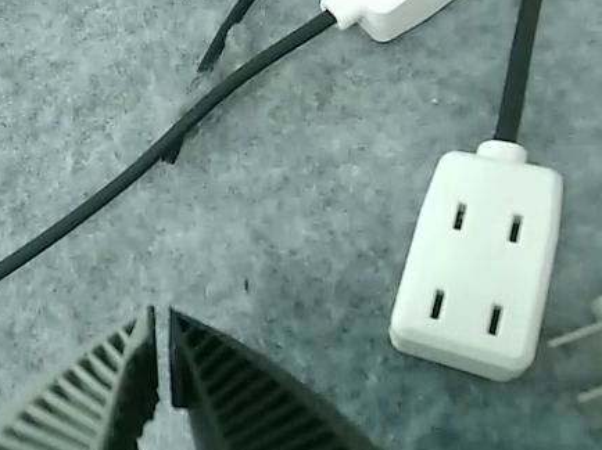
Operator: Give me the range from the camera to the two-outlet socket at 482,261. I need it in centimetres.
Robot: roughly 14.0 centimetres
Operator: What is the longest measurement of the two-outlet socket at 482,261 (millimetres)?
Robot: roughly 57 millimetres
